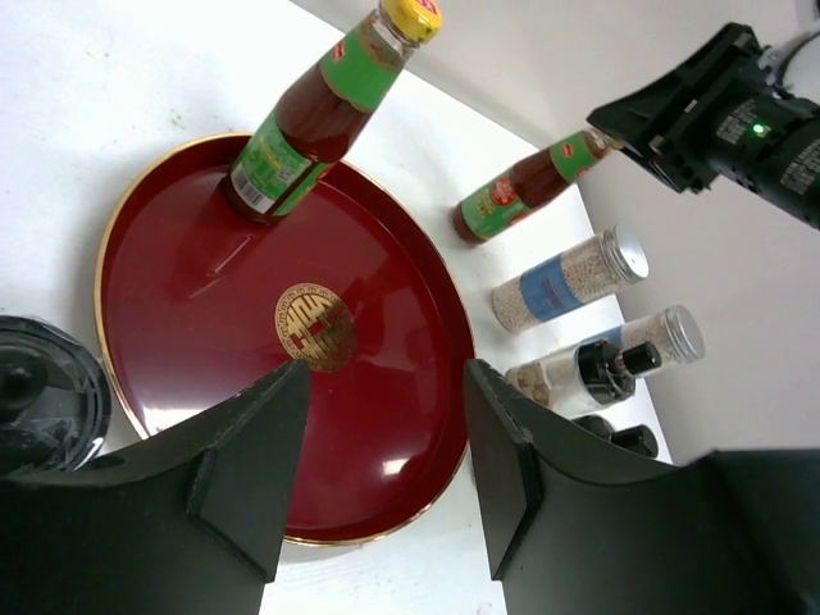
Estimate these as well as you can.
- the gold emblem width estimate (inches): 2.7
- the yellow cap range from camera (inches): 9.8
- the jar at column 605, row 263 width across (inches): 2.2
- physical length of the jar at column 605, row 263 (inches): 6.2
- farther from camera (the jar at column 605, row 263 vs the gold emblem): jar
